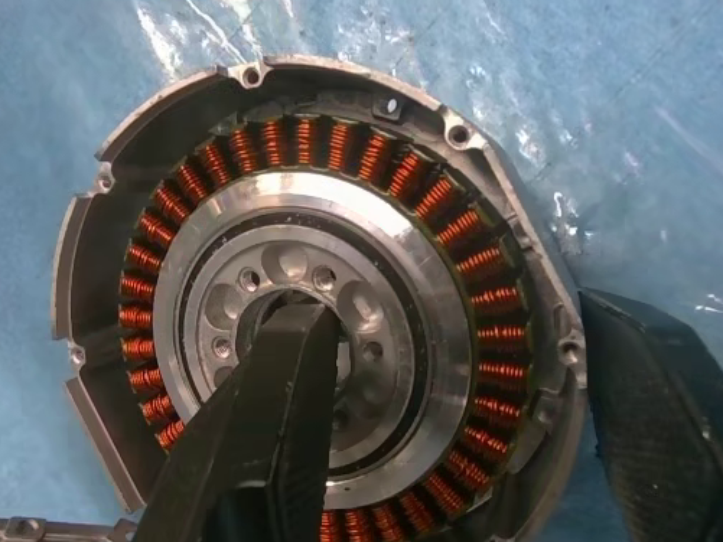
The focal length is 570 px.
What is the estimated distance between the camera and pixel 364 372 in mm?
102

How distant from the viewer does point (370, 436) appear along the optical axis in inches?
4.05

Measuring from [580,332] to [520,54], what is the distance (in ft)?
0.19

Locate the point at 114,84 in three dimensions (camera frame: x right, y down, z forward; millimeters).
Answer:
(-66, -50, 152)

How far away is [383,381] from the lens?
0.330ft

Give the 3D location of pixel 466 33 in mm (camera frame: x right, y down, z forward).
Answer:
(22, -49, 115)

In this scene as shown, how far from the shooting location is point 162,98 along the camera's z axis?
104 millimetres

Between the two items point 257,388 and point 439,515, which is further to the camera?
point 439,515

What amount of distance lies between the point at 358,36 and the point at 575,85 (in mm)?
49

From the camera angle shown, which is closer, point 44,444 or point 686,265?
point 686,265

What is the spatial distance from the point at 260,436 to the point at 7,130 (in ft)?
0.49

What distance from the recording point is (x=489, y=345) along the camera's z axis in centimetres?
9.6

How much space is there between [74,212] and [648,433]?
10.7cm

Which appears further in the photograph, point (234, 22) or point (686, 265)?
point (234, 22)

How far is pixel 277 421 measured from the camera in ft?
0.23

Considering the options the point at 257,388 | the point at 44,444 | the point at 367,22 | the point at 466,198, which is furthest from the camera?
the point at 44,444

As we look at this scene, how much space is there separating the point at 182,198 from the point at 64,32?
0.08 m

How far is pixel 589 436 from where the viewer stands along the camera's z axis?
0.337ft

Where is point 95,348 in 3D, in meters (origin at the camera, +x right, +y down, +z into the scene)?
(-0.055, 0.016, 0.121)

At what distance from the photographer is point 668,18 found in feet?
0.33

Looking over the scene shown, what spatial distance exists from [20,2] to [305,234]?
13.2 centimetres

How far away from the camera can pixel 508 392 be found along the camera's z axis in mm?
96

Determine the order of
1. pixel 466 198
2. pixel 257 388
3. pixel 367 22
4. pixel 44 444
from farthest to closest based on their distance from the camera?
pixel 44 444 > pixel 367 22 > pixel 466 198 > pixel 257 388
